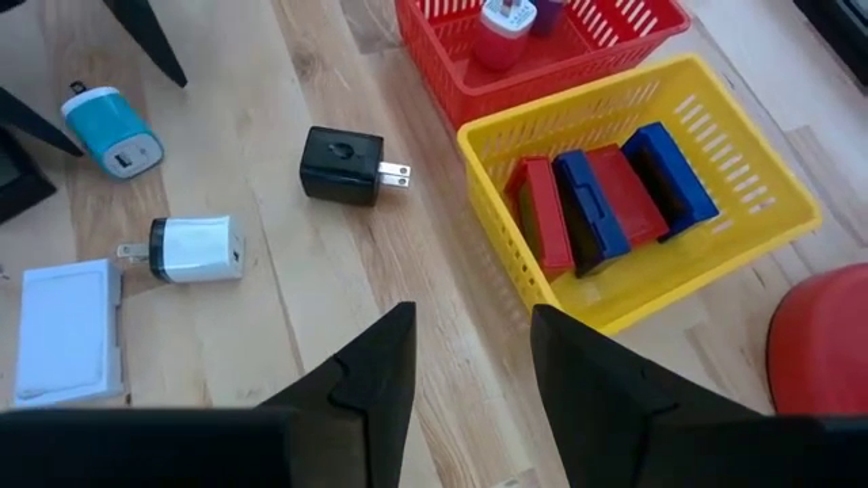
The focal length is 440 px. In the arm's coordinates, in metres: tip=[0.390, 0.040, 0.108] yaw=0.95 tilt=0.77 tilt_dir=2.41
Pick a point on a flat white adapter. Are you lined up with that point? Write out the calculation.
Flat white adapter: pixel (67, 332)
Going straight down, the gripper lands at: (430, 377)
Offset right in the picture ≈ -0.162 m
Offset up in the picture ≈ 0.013 m
Picture right, in the arm's axes = (cos(yaw), sin(yaw)) = (cos(0.95), sin(0.95)) = (0.582, 0.813)
Picture up, in the arm's axes = (-sin(yaw), cos(yaw)) = (-0.813, 0.582)
Move = offset right · picture right + offset up · picture up = -0.162 · (0.582, 0.813) + 0.013 · (-0.813, 0.582) = (-0.105, -0.124) m
Target = tip + move = (0.390, 0.040) + (-0.105, -0.124) = (0.285, -0.084) m
Distance to move = √((-0.105)² + (-0.124)²) = 0.162 m
Lined up (within 0.02 m)? 0.162 ≥ 0.02, so no
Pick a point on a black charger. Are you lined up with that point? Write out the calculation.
Black charger: pixel (339, 166)
Going straight down, the gripper lands at: (430, 377)
Offset right in the picture ≈ -0.050 m
Offset up in the picture ≈ 0.096 m
Picture right, in the arm's axes = (cos(yaw), sin(yaw)) = (cos(0.95), sin(0.95)) = (0.582, 0.813)
Picture up, in the arm's axes = (-sin(yaw), cos(yaw)) = (-0.813, 0.582)
Move = offset right · picture right + offset up · picture up = -0.050 · (0.582, 0.813) + 0.096 · (-0.813, 0.582) = (-0.107, 0.015) m
Target = tip + move = (0.390, 0.040) + (-0.107, 0.015) = (0.283, 0.055) m
Distance to move = √((-0.107)² + 0.015²) = 0.108 m
Lined up (within 0.02 m)? 0.108 ≥ 0.02, so no
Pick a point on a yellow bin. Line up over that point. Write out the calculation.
Yellow bin: pixel (760, 161)
Going straight down, the gripper lands at: (430, 377)
Offset right in the picture ≈ 0.166 m
Offset up in the picture ≈ 0.104 m
Picture right, in the arm's axes = (cos(yaw), sin(yaw)) = (cos(0.95), sin(0.95)) = (0.582, 0.813)
Picture up, in the arm's axes = (-sin(yaw), cos(yaw)) = (-0.813, 0.582)
Move = offset right · picture right + offset up · picture up = 0.166 · (0.582, 0.813) + 0.104 · (-0.813, 0.582) = (0.012, 0.195) m
Target = tip + move = (0.390, 0.040) + (0.012, 0.195) = (0.402, 0.235) m
Distance to move = √(0.012² + 0.195²) = 0.195 m
Lined up already (within 0.02 m)? 0.195 ≥ 0.02, so no
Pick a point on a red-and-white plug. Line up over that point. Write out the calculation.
Red-and-white plug: pixel (501, 31)
Going straight down, the gripper lands at: (430, 377)
Offset right in the picture ≈ 0.038 m
Offset up in the picture ≈ 0.197 m
Picture right, in the arm's axes = (cos(yaw), sin(yaw)) = (cos(0.95), sin(0.95)) = (0.582, 0.813)
Picture up, in the arm's axes = (-sin(yaw), cos(yaw)) = (-0.813, 0.582)
Move = offset right · picture right + offset up · picture up = 0.038 · (0.582, 0.813) + 0.197 · (-0.813, 0.582) = (-0.138, 0.146) m
Target = tip + move = (0.390, 0.040) + (-0.138, 0.146) = (0.252, 0.186) m
Distance to move = √((-0.138)² + 0.146²) = 0.201 m
Lined up already (within 0.02 m)? 0.201 ≥ 0.02, so no
